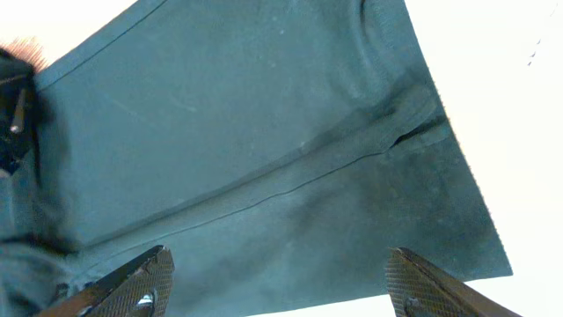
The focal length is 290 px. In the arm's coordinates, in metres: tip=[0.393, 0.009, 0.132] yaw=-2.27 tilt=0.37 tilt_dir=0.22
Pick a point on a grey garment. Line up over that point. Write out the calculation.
Grey garment: pixel (249, 145)
Spot straight below the gripper: (331, 166)
Error right in the image ≈ -0.071 m
Error up in the image ≈ 0.012 m
Image right, in the arm's axes = (cos(yaw), sin(yaw)) = (cos(-2.27), sin(-2.27)) = (-0.644, -0.765)
Image up, in the arm's axes = (-sin(yaw), cos(yaw)) = (0.765, -0.644)
Move = error right × image right + error up × image up = -0.071 × (-0.644, -0.765) + 0.012 × (0.765, -0.644) = (0.055, 0.047) m
Target = tip + move = (0.393, 0.009) + (0.055, 0.047) = (0.448, 0.056) m
Length of the move = √(0.055² + 0.047²) = 0.072 m
Lined up already (within 0.02 m)? 0.072 ≥ 0.02, so no
